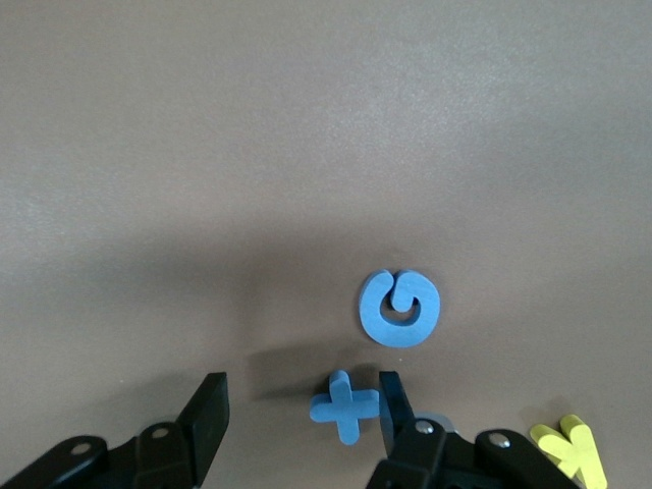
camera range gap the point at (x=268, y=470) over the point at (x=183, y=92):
2.4 cm
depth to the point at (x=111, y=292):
16.1 cm
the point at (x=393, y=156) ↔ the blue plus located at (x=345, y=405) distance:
10.2 cm
